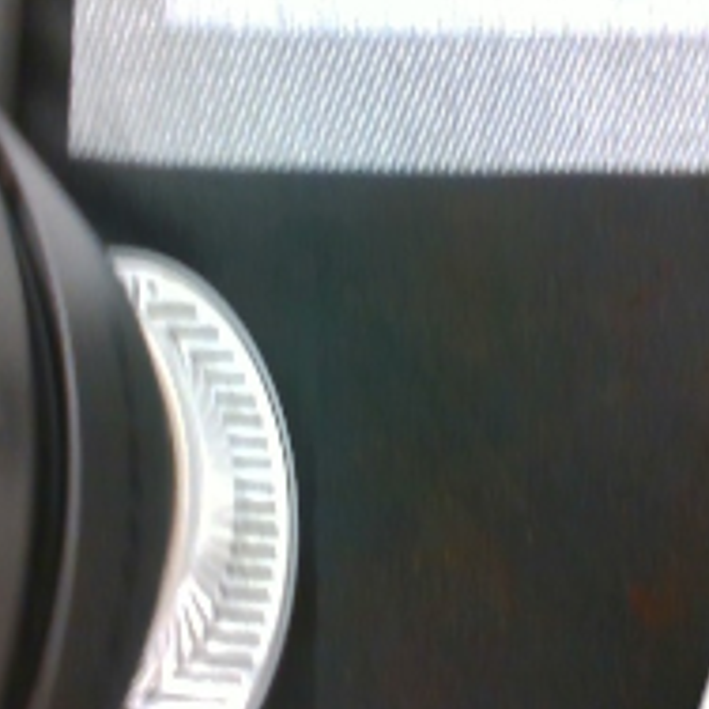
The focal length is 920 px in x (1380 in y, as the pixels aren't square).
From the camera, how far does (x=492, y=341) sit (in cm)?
40.7

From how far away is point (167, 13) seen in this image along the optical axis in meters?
0.42

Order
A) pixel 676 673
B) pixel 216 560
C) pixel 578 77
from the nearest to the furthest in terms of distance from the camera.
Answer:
pixel 216 560 → pixel 676 673 → pixel 578 77

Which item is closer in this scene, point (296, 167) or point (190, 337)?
point (190, 337)

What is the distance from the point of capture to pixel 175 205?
41.1 cm

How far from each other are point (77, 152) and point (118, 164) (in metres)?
0.02

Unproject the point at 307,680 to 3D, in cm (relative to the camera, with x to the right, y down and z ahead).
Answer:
(-2.0, 9.2, 39.2)

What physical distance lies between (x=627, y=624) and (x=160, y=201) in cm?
23.6

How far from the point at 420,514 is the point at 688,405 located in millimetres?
119

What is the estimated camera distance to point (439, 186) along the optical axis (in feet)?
1.36

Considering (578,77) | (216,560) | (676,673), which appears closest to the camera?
(216,560)

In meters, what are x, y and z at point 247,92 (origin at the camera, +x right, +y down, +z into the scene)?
(-0.049, -0.079, 0.419)

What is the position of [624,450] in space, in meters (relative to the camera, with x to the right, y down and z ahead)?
(0.116, 0.028, 0.401)

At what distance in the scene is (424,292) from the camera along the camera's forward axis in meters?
0.41

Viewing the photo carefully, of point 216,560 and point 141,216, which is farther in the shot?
point 141,216

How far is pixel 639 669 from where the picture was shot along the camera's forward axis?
39.2 cm

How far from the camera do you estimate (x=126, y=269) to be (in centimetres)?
38.7

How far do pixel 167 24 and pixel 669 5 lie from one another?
0.744 feet

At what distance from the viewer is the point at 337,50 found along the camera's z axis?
0.42 m

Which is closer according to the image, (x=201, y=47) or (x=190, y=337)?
(x=190, y=337)

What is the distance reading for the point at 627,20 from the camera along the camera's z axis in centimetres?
42.2

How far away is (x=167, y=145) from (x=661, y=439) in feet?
0.76

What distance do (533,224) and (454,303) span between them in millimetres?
43
